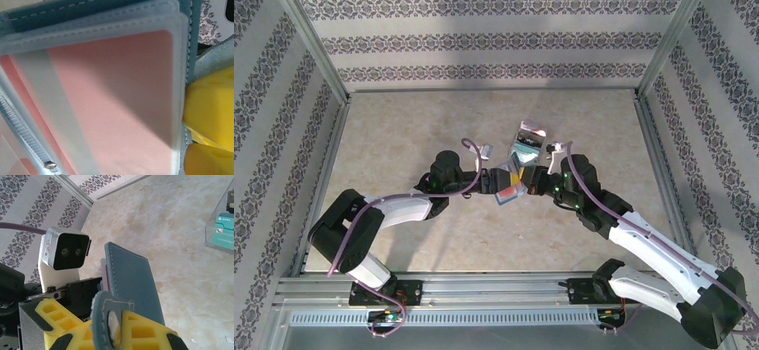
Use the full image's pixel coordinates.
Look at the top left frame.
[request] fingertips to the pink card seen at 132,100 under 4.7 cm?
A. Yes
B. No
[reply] A.
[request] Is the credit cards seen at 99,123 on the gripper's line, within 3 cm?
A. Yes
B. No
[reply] A.
